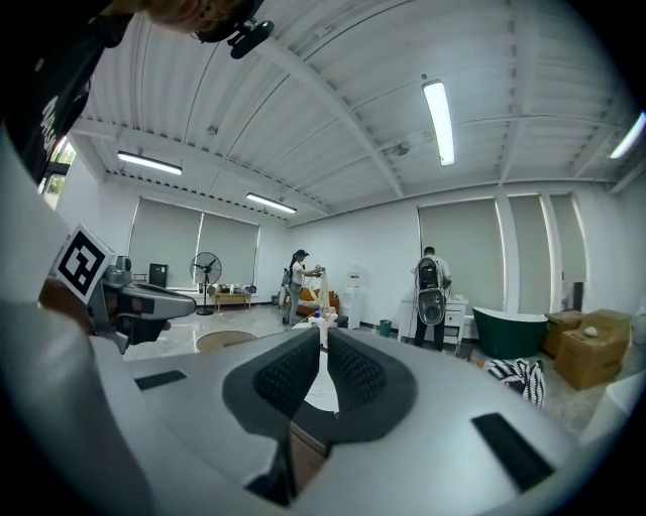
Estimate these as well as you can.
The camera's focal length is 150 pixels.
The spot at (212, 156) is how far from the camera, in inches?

70

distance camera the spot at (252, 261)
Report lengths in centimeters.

426

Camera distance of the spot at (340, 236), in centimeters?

375

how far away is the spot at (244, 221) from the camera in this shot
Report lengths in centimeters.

411

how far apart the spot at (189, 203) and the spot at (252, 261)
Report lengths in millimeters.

2388

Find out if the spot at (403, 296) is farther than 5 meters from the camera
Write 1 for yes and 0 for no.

0

